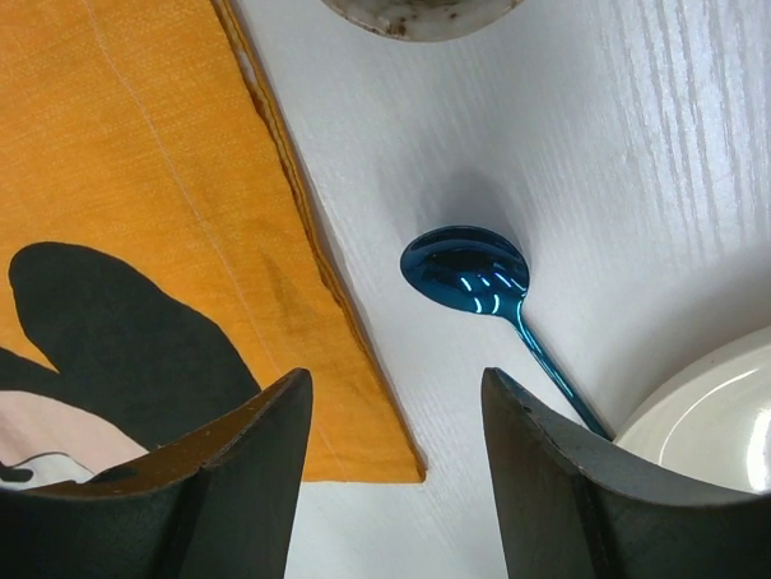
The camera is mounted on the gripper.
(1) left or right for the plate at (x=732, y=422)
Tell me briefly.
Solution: Right, that's it.
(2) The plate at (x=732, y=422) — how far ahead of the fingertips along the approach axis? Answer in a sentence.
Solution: It's 1.0 centimeters.
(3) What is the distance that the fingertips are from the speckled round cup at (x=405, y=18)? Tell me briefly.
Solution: About 9.3 centimeters from the speckled round cup at (x=405, y=18).
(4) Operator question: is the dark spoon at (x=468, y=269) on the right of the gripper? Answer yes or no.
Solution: Yes.
